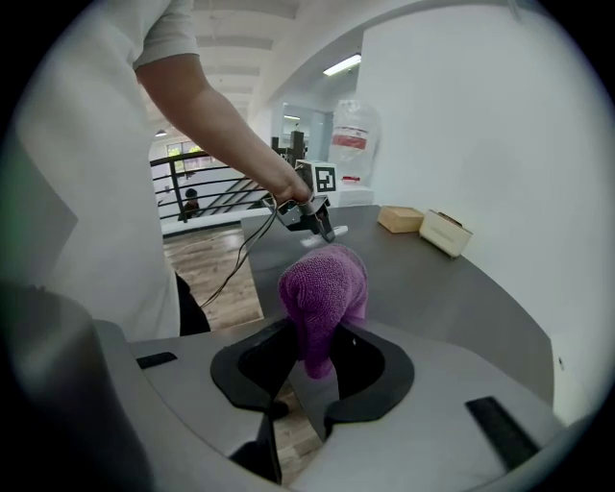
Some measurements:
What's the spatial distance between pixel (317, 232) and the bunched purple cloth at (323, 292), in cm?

28.6 cm

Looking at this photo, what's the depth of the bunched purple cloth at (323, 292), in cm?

8.0 cm

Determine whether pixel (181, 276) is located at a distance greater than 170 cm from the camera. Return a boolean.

False

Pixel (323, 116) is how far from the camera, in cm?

324.9 cm

